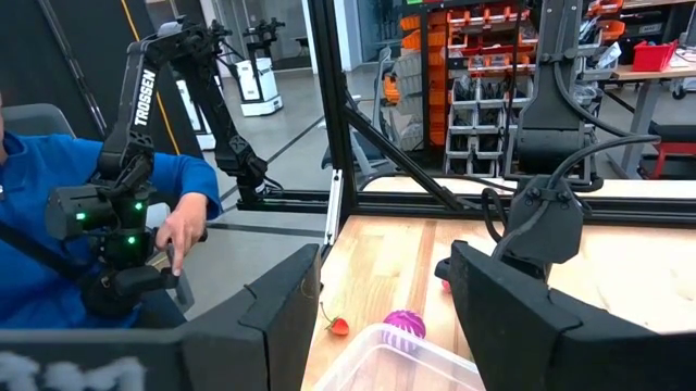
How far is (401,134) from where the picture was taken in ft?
9.19

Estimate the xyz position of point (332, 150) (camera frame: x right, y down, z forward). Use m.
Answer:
(-0.033, -0.091, 0.685)

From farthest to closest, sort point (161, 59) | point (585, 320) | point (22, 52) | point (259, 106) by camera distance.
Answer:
point (259, 106)
point (22, 52)
point (161, 59)
point (585, 320)

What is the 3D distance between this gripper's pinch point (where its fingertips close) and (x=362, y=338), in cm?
28.3

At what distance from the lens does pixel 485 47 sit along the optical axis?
2092 millimetres

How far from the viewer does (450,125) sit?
2217 mm

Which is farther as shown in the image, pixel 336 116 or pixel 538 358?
pixel 336 116

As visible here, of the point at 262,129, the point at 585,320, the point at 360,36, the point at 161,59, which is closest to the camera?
the point at 585,320

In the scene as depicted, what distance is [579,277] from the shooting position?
1.671 ft

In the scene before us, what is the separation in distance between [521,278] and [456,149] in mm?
2398

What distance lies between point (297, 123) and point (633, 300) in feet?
13.43

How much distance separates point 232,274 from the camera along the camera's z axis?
6.321ft

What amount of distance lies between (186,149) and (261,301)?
2.59 metres

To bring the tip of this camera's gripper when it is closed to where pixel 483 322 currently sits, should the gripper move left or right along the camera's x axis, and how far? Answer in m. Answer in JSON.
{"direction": "right", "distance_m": 0.021}

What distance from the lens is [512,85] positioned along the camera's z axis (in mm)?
2016

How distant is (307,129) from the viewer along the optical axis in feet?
12.94

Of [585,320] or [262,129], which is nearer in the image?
[585,320]

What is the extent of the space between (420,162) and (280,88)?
11.645ft

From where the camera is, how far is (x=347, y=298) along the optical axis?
533 millimetres

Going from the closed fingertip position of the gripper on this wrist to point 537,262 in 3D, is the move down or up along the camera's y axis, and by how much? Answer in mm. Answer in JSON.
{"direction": "down", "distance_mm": 43}

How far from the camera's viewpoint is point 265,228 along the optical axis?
2317mm

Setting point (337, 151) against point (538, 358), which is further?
point (337, 151)

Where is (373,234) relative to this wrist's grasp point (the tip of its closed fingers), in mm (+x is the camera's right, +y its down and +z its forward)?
(36, 52, 565)

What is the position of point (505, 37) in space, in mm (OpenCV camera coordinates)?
(924, -946, 2068)

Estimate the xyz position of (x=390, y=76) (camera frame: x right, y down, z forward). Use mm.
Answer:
(348, -1004, 2925)

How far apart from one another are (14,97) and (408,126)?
2.33 meters

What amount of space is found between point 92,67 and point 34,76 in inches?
10.29
